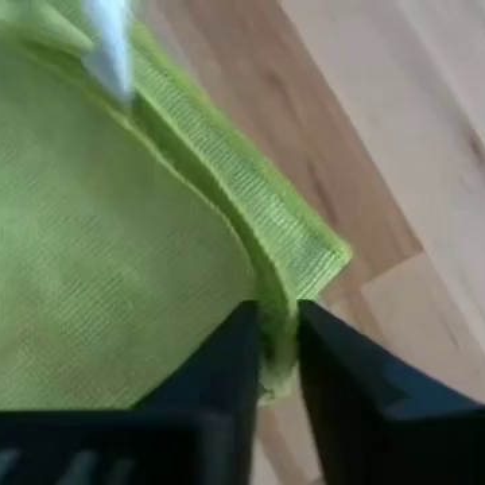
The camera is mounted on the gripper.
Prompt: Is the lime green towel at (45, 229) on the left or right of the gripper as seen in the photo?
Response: Left, no doubt.

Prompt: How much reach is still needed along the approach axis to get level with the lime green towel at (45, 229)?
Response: Roughly 1.8 inches ahead of the tips.

